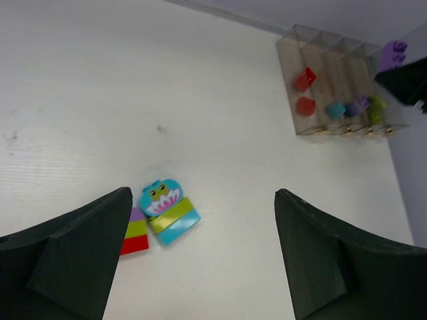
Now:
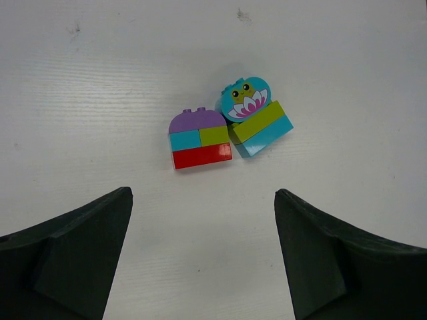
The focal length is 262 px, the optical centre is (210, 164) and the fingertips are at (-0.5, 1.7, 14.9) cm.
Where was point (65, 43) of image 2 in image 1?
[0, 148]
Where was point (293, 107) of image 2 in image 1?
[200, 203]
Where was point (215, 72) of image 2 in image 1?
[138, 173]
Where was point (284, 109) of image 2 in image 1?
[193, 203]
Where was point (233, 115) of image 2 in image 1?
[150, 211]
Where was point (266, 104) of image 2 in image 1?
[179, 200]
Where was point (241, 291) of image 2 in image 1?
out of view
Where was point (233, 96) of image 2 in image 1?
[151, 195]
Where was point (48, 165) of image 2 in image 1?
out of view
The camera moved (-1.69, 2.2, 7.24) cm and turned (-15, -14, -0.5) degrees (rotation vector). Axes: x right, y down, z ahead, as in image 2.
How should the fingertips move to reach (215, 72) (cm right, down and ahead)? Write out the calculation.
Same point in image 1: (138, 173)
Lens distortion: small
With the camera's turn undone = (138, 173) rotated by (15, 14, 0.5) degrees = (203, 104)
Parallax in y = 104 - 72 = 32 px
Pixels from centre = 104 - 164 = -60 px
Depth = (focal length * move down - pixels from centre * move ahead) / parallax = (262 * 2.2 - (-60) * 7.24) / 32 = (576.4 - (-434.4)) / 32 = 1010.8 / 32 = 31.6 cm
Right of the camera = (x - centre x) * depth / focal length = (215 - 210) * 31.6 / 262 = 0.6 cm
Down from the camera = (y - centre y) * depth / focal length = (72 - 164) * 31.6 / 262 = -11.1 cm
From the fingertips = (right, down, depth) - fingertips = (0.6, -11.1, 31.6) - (-0.5, 1.7, 14.9) = (1.1, -12.8, 16.7) cm
Would closing now pinch that exact spot? no
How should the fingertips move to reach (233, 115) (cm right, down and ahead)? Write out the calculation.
Same point in image 1: (150, 211)
Lens distortion: small
With the camera's turn undone = (150, 211) rotated by (15, 14, 0.5) degrees = (216, 141)
Parallax in y = 141 - 115 = 26 px
Pixels from centre = 141 - 164 = -23 px
Depth = (focal length * move down - pixels from centre * move ahead) / parallax = (262 * 2.2 - (-23) * 7.24) / 26 = (576.4 - (-166.52)) / 26 = 742.92 / 26 = 28.6 cm
Right of the camera = (x - centre x) * depth / focal length = (233 - 210) * 28.6 / 262 = 2.5 cm
Down from the camera = (y - centre y) * depth / focal length = (115 - 164) * 28.6 / 262 = -5.3 cm
From the fingertips = (right, down, depth) - fingertips = (2.5, -5.3, 28.6) - (-0.5, 1.7, 14.9) = (3.0, -7.0, 13.7) cm
Would closing now pinch that exact spot? no
